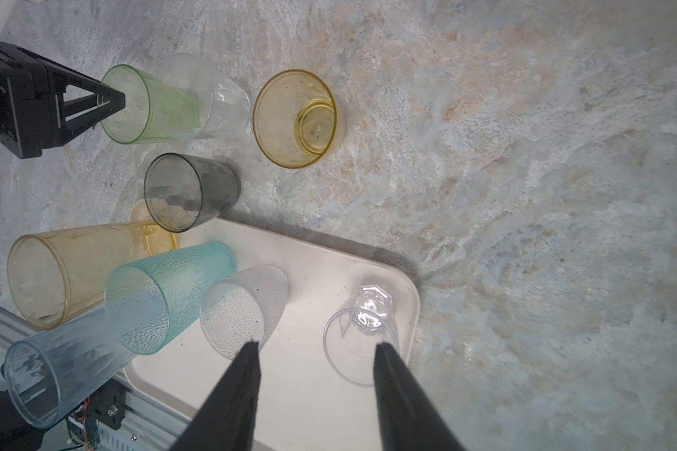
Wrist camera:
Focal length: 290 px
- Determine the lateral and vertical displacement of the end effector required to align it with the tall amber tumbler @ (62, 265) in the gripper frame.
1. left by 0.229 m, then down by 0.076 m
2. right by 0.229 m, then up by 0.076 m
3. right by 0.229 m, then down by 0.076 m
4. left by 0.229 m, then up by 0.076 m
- 1
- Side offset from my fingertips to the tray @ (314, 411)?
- left by 0.009 m
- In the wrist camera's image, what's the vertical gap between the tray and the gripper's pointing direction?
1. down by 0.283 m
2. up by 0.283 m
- 1
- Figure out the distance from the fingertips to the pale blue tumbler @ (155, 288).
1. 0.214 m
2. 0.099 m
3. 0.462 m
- 1
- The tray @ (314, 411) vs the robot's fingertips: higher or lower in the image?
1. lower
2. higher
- 1
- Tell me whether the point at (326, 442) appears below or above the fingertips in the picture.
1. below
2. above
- 1
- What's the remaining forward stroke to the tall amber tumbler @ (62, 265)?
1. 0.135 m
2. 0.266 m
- 1
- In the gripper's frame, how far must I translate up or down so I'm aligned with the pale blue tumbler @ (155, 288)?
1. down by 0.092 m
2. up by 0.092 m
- 1
